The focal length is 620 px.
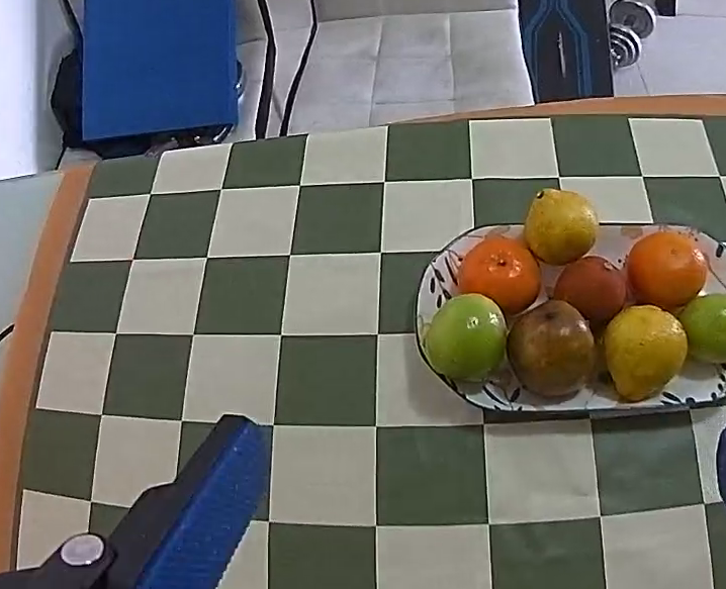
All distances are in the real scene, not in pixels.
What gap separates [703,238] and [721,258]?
2.3 cm

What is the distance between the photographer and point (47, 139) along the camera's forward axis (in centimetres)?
107.0

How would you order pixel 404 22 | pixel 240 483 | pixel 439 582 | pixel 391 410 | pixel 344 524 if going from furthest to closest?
pixel 404 22 > pixel 391 410 > pixel 344 524 > pixel 439 582 > pixel 240 483

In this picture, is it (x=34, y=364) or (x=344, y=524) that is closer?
(x=344, y=524)

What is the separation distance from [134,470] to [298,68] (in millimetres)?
849

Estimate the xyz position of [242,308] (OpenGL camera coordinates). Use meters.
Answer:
(-0.104, -0.013, -0.525)

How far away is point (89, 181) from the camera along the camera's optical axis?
2.050 ft

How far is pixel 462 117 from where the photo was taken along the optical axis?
598mm

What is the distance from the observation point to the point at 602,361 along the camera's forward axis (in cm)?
43.5

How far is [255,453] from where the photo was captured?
0.121 metres

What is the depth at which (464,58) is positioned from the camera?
1052 mm

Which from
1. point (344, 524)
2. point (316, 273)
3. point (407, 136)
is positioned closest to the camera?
point (344, 524)

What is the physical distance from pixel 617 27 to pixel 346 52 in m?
0.850

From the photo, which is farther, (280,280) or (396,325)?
(280,280)

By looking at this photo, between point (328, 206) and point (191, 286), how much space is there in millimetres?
143

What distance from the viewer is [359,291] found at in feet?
1.692

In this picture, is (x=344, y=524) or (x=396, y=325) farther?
(x=396, y=325)

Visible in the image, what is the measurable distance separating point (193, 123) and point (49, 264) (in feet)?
1.638

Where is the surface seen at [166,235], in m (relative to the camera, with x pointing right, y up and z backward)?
(-0.190, 0.053, -0.573)

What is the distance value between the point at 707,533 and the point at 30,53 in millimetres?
1231

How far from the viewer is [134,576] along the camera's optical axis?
0.080 metres

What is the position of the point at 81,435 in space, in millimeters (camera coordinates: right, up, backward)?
(-248, -123, -492)

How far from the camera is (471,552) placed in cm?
40.5
